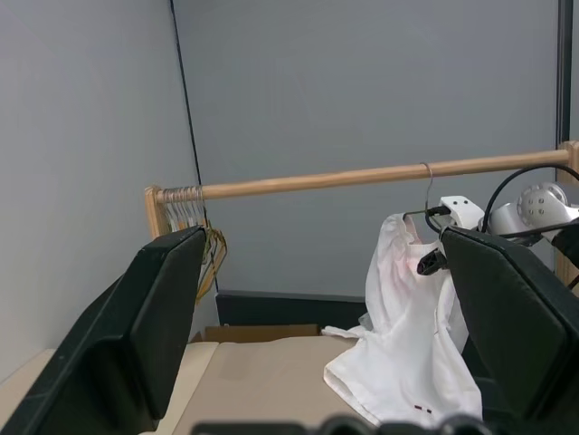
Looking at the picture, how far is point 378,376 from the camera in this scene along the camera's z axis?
0.596m

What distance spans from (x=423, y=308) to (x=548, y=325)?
2.002 feet

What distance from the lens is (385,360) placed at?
0.630 meters

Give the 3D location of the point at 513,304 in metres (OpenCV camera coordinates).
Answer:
(0.045, 0.017, 0.072)

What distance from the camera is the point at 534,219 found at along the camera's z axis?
381mm

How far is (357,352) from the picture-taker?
25.70 inches

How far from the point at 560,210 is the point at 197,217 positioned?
2.059 ft

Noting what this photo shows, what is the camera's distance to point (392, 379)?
1.922ft

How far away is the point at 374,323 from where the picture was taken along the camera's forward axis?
0.696 metres

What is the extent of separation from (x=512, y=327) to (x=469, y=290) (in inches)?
0.80

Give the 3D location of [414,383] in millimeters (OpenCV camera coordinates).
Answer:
(196, 261, 563)

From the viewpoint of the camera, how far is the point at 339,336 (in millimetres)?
755

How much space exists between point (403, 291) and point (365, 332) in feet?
0.375

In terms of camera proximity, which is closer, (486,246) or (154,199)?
(486,246)

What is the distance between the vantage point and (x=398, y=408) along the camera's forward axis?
0.520m

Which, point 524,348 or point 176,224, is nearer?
point 524,348

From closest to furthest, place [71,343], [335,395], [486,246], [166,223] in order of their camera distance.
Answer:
1. [71,343]
2. [486,246]
3. [335,395]
4. [166,223]

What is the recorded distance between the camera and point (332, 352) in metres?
0.696

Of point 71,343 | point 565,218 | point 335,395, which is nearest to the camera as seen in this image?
point 71,343

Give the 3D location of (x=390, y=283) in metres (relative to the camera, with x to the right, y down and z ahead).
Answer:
(0.192, 0.124, 0.692)

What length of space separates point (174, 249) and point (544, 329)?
0.074 meters

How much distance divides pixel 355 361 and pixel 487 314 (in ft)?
1.973

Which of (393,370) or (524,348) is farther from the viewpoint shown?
(393,370)
